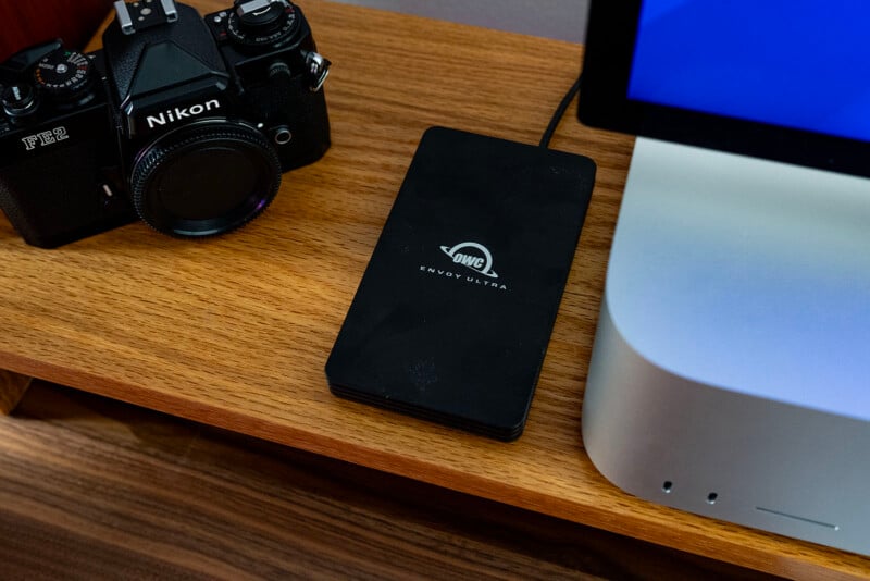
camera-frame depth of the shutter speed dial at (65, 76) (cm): 54.9
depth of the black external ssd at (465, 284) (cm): 56.1
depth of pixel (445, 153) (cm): 59.8
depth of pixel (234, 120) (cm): 55.8
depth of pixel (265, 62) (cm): 56.3
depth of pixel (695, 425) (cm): 48.0
